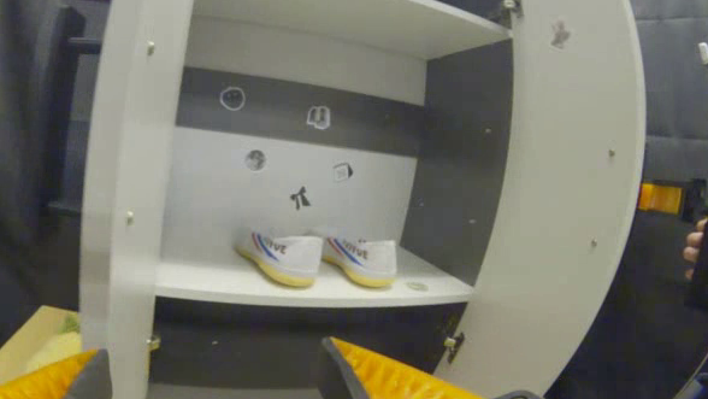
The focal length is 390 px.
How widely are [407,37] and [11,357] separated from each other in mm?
1177

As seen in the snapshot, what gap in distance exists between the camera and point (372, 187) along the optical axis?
0.848 m

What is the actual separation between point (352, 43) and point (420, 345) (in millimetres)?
713

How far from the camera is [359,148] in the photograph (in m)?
0.814

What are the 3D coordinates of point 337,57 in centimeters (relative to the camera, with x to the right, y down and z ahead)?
(-1.9, -32.8, 74.9)

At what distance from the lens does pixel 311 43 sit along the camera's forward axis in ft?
2.354

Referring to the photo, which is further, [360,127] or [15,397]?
[360,127]

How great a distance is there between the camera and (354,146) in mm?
808

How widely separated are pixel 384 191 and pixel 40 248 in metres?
0.873

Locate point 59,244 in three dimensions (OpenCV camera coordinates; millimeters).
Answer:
(-718, 151, 753)

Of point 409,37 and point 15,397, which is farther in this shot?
point 409,37

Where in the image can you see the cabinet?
(332, 3)

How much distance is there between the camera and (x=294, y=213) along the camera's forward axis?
2.529 feet

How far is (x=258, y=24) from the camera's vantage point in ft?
2.167

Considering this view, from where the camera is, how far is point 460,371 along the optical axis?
0.647 m

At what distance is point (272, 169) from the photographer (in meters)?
0.731

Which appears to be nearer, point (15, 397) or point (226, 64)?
point (15, 397)

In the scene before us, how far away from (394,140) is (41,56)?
89.7 cm
